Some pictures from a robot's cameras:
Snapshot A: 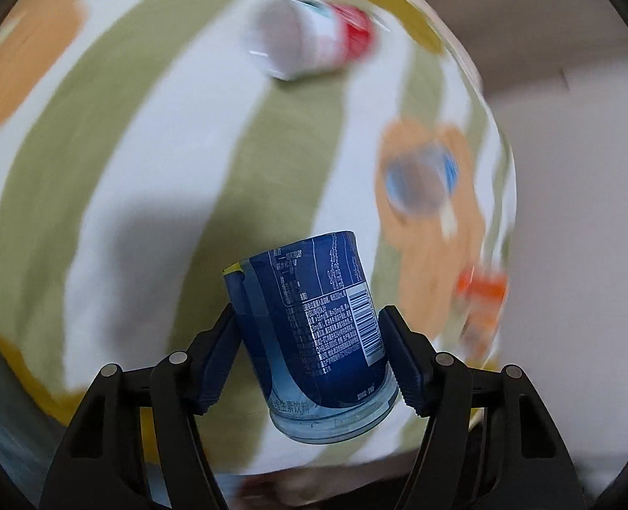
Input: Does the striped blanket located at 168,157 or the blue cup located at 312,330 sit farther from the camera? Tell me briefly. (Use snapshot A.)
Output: The striped blanket, by depth.
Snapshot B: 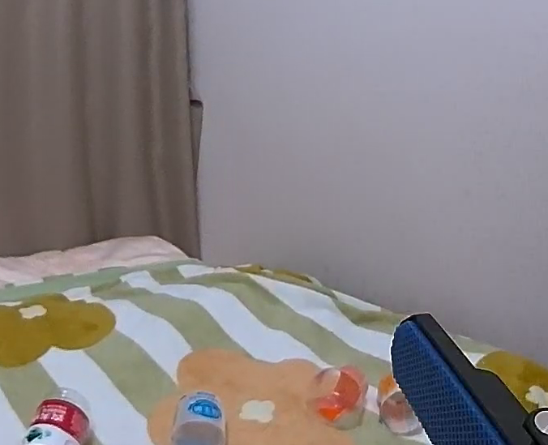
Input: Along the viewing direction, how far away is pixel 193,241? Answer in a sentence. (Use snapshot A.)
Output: It's about 12.3 cm away.
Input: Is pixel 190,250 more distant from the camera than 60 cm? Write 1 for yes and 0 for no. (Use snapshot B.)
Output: 1
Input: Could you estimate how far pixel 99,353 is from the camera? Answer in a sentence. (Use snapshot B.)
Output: Pixel 99,353 sits about 68.0 cm away.
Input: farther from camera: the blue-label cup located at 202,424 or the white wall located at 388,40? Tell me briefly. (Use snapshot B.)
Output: The white wall, I'd say.
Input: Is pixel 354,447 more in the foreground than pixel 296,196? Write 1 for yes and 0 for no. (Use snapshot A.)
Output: 0
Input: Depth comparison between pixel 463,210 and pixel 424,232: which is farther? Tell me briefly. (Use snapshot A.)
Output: pixel 463,210
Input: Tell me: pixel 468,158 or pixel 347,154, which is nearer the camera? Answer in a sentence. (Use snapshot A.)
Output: I'd say pixel 347,154.
